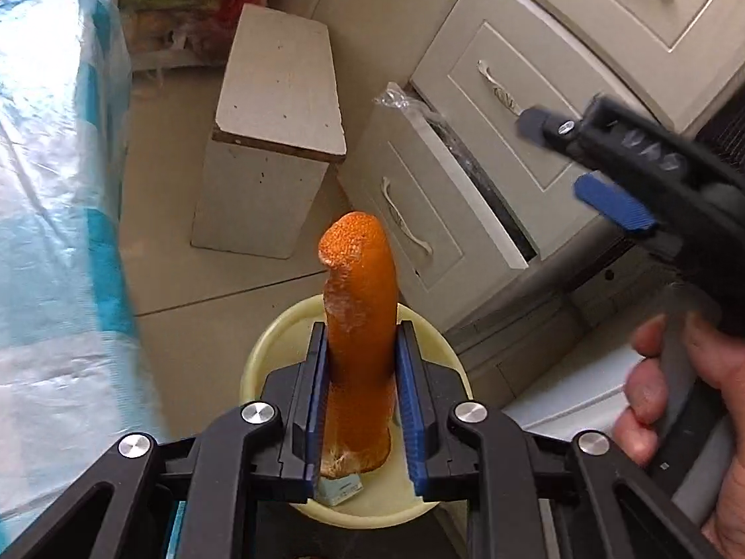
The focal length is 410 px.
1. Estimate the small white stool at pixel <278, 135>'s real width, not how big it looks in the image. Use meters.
It's about 0.161 meters across.
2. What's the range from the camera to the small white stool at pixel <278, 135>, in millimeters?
It's roughly 467 millimeters from the lens.
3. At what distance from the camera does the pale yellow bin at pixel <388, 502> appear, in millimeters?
332 millimeters, roughly.
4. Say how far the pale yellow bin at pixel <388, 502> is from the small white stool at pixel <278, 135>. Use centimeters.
I'd say 41.8 centimeters.
